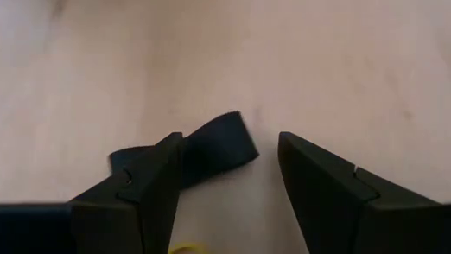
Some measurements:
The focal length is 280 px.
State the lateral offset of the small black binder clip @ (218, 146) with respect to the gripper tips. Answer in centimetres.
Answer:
Left: 0.7 cm.
